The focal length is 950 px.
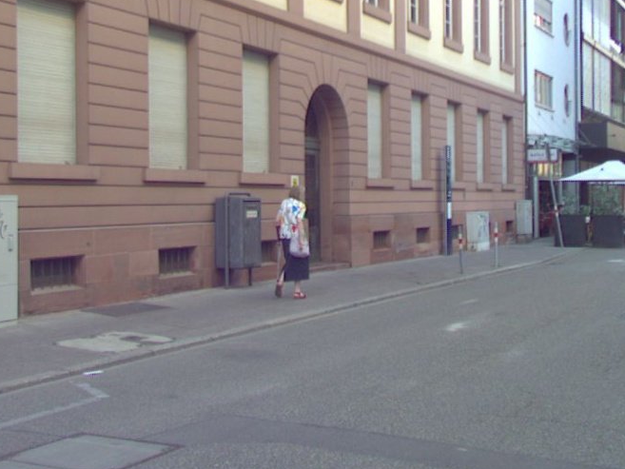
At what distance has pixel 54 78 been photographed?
12223mm

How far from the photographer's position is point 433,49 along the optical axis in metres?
25.0

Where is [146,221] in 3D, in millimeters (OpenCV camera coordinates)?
(-2429, -193, 13698)

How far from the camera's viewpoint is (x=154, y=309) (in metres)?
12.8

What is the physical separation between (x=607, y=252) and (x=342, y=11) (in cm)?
1195

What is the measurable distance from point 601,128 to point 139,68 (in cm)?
3056

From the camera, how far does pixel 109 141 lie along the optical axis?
42.3ft

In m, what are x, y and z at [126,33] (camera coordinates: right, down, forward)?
(-2.64, -2.77, 13.24)

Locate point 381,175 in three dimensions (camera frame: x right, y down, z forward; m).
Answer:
(1.59, -1.35, 22.23)

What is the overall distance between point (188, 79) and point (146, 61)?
1449mm

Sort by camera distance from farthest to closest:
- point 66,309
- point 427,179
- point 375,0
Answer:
point 427,179 > point 375,0 > point 66,309

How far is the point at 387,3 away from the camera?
22154 millimetres

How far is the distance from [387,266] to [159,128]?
8.18 metres

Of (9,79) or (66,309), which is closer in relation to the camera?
(9,79)

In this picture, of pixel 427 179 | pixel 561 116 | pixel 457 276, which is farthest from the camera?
pixel 561 116

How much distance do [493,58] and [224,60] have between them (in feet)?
53.0

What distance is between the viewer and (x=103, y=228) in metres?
12.8

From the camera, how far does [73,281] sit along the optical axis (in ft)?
40.8

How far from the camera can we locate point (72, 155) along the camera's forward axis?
1255 cm

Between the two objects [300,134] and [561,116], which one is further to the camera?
[561,116]

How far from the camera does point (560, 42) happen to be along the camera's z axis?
38.5 metres

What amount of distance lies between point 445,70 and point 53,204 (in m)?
15.7

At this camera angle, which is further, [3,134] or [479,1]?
[479,1]
